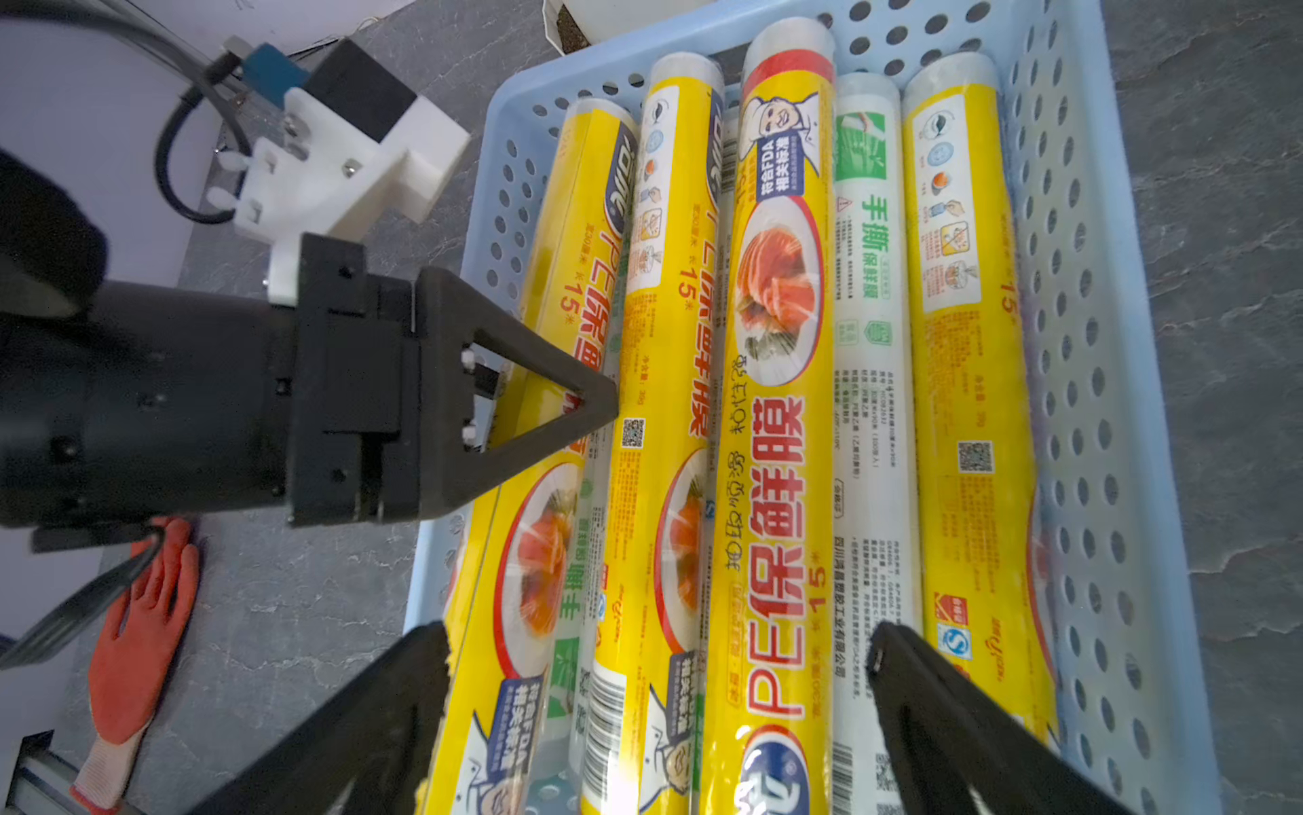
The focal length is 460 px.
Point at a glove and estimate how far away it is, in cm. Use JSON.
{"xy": [138, 646], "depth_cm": 39.1}
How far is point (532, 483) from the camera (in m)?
0.16
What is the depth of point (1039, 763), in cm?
6.0
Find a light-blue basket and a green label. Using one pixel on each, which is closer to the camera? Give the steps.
Light-blue basket: at (1133, 703), depth ≈ 12.3 cm
Green label: at (862, 128), depth ≈ 20.0 cm
Comparison: 12.3 < 20.0
Closer: light-blue basket
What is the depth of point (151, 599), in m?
0.40
